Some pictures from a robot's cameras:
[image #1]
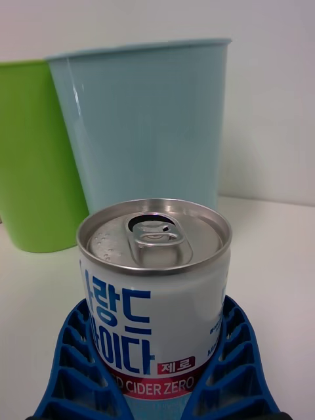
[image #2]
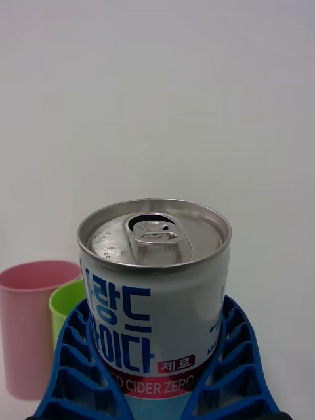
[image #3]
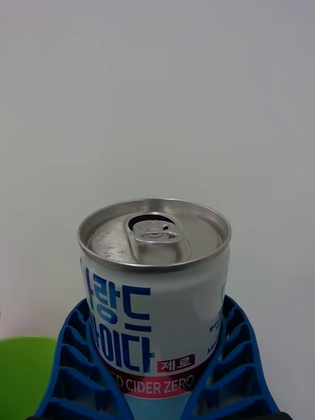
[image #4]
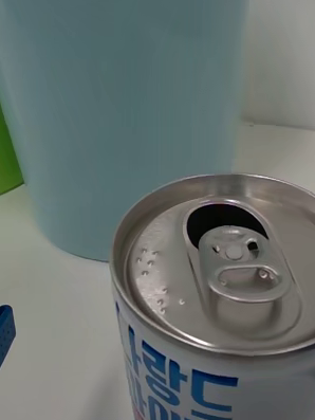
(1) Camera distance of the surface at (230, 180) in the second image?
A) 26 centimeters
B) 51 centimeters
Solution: B) 51 centimeters
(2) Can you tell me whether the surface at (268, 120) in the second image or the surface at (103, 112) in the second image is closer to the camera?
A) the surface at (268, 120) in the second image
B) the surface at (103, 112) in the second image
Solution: A) the surface at (268, 120) in the second image
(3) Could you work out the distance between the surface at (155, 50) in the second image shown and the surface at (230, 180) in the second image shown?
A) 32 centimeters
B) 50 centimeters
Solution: A) 32 centimeters
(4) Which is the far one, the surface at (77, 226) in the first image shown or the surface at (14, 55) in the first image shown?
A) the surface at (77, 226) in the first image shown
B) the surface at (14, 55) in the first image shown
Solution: B) the surface at (14, 55) in the first image shown
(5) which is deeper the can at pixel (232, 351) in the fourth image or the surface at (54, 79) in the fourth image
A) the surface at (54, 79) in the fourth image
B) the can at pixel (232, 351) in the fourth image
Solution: A) the surface at (54, 79) in the fourth image
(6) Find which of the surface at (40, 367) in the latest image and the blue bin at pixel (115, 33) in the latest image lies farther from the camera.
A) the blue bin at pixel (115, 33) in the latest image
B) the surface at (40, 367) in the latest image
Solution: B) the surface at (40, 367) in the latest image
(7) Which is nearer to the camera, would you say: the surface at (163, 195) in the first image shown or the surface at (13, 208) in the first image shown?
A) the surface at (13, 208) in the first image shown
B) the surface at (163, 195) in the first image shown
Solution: B) the surface at (163, 195) in the first image shown
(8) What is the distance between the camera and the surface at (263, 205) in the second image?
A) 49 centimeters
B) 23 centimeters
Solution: A) 49 centimeters
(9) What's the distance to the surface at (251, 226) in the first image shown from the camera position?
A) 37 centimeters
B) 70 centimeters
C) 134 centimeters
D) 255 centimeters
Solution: A) 37 centimeters
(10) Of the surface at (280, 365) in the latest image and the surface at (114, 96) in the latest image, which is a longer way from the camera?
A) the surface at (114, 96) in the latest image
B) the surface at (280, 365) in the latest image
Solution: A) the surface at (114, 96) in the latest image
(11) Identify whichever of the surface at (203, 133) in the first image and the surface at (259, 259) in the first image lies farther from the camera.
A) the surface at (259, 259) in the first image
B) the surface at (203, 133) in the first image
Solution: A) the surface at (259, 259) in the first image
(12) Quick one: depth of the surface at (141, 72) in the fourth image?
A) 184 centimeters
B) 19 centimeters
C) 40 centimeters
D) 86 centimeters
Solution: B) 19 centimeters
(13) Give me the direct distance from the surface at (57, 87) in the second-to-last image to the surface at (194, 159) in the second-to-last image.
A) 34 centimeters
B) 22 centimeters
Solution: B) 22 centimeters
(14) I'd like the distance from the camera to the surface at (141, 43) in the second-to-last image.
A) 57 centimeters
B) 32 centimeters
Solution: B) 32 centimeters
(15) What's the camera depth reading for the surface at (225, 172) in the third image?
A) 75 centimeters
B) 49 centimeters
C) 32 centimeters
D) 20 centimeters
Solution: C) 32 centimeters
